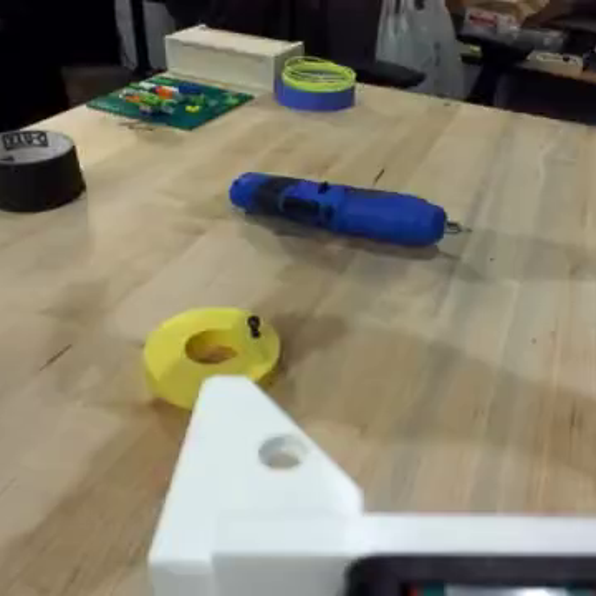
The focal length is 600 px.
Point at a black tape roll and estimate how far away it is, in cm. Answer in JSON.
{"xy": [27, 166], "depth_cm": 54.4}
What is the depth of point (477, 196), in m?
0.671
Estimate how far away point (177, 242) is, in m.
0.542
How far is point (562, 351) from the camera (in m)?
0.457
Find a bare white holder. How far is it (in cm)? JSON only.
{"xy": [269, 482], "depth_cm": 12.5}
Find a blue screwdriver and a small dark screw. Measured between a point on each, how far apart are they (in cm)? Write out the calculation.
Blue screwdriver: at (340, 211), depth ≈ 55.2 cm
Small dark screw: at (252, 325), depth ≈ 41.0 cm
Gap across the image ≈ 11.4 cm
Depth gap = 55.2 - 41.0 = 14.2 cm
Straight-line distance = sqrt(gap across the image^2 + depth gap^2) = sqrt(11.4^2 + 14.2^2) = 18.2 cm
